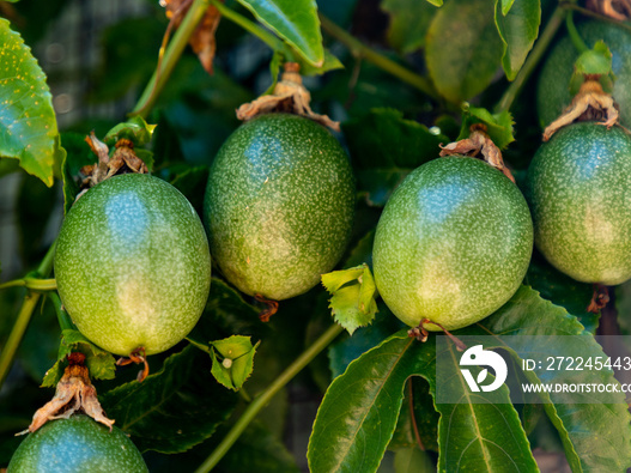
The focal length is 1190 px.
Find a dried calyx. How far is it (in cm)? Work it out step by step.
Pixel: (286, 99)
Edges: (238, 107), (339, 123)
Span in the image = √((339 - 238)² + (123 - 107)²) = 102 px
Real span ≈ 3.8 cm
Depth = focal length × real span / span in the image = 1190 × 3.8 / 102 = 44.3 cm
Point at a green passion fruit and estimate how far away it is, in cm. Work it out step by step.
Pixel: (278, 205)
Edges: (266, 296), (290, 116)
Span in the image = √((290 - 266)² + (296 - 116)²) = 182 px
Real span ≈ 6.2 cm
Depth = focal length × real span / span in the image = 1190 × 6.2 / 182 = 40.5 cm
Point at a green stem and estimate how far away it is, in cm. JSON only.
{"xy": [546, 37], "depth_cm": 46.1}
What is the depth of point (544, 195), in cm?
40.9
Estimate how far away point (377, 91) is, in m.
0.527
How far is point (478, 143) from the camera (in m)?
0.414
